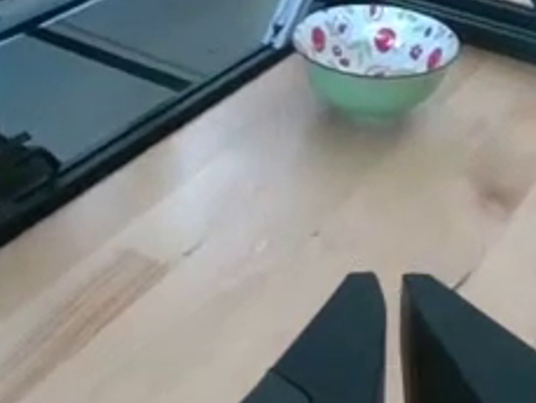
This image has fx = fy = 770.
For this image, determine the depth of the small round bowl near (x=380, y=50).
Roughly 67.5 centimetres
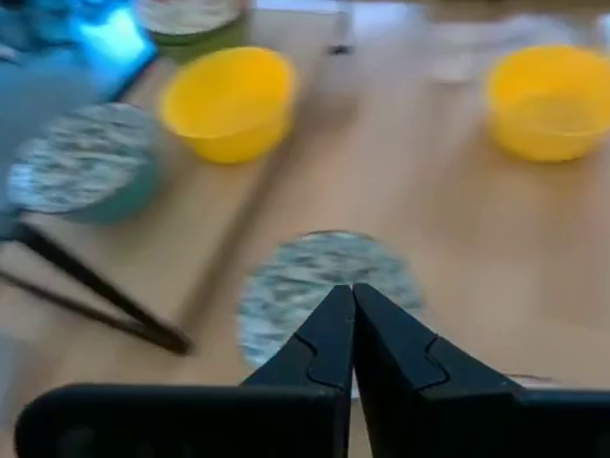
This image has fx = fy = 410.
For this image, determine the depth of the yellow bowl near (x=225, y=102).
Roughly 39.4 centimetres
